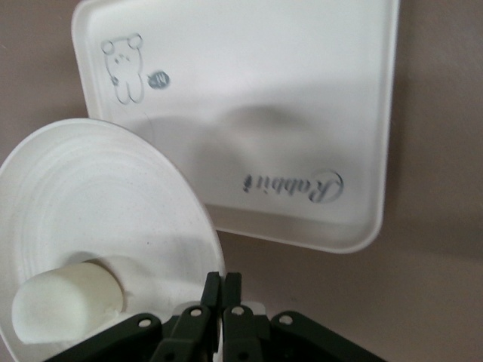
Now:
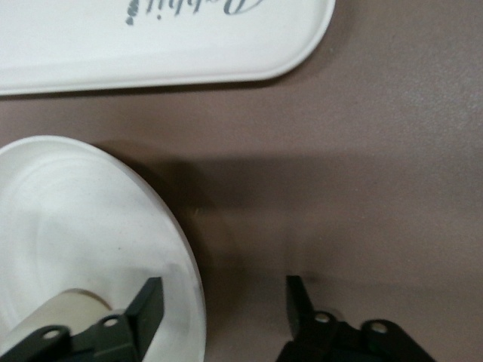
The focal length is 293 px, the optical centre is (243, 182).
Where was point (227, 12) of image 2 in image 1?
[311, 200]
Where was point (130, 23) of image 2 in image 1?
[246, 190]
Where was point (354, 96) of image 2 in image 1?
[394, 264]
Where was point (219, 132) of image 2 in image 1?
[305, 263]
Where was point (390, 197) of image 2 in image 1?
[415, 323]
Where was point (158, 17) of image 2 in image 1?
[265, 192]
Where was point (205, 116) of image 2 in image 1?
[296, 252]
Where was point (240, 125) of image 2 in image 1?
[318, 262]
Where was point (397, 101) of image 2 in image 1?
[422, 273]
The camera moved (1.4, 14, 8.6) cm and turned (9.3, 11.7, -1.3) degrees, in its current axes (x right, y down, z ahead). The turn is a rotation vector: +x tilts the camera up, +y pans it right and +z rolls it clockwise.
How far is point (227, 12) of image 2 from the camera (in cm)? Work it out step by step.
Same point in image 1: (311, 200)
Lens distortion: small
Without the rotation = (311, 200) rotated by (-9.3, -11.7, 1.3) degrees = (250, 249)
Parallax in y = 249 - 12 = 237 px
Pixels from centre = 249 - 182 = 67 px
Depth = (focal length * move down - pixels from centre * move ahead) / parallax = (293 * 14 - 67 * 8.6) / 237 = (4102 - 576.2) / 237 = 3525.8 / 237 = 14.9 cm
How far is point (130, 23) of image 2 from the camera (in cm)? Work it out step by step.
Same point in image 1: (246, 190)
Lens distortion: small
Without the rotation = (246, 190) rotated by (-9.3, -11.7, 1.3) degrees = (184, 238)
Parallax in y = 238 - 23 = 215 px
Pixels from centre = 238 - 182 = 56 px
Depth = (focal length * move down - pixels from centre * move ahead) / parallax = (293 * 14 - 56 * 8.6) / 215 = (4102 - 481.6) / 215 = 3620.4 / 215 = 16.8 cm
